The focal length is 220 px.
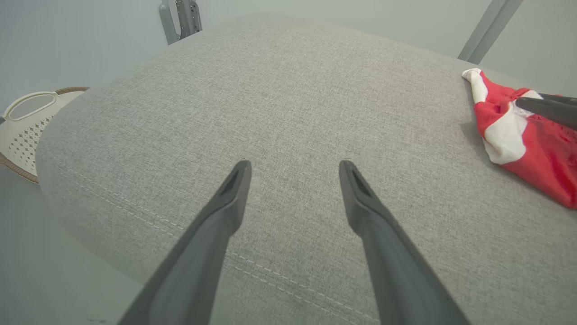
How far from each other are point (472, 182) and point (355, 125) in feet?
0.37

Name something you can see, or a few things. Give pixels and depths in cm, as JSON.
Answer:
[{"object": "garment", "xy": [523, 148], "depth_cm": 18.0}]

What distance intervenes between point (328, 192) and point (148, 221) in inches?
5.77

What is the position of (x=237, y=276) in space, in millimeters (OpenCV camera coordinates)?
(-37, 87, 157)

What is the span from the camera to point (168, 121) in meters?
0.21

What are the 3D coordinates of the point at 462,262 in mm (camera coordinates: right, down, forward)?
(125, 77, 153)

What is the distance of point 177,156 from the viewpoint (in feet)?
0.63

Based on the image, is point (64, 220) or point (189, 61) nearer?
point (64, 220)

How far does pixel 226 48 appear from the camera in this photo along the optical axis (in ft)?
1.01

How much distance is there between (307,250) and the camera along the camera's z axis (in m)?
0.16

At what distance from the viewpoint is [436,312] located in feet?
0.16

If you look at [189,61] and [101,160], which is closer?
[101,160]

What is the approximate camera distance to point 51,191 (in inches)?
7.98

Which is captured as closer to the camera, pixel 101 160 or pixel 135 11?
pixel 101 160

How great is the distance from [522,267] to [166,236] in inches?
10.59

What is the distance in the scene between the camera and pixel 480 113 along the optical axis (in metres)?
0.21

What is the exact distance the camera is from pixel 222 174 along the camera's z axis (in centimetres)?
18.3

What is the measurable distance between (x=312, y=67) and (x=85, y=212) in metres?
0.29
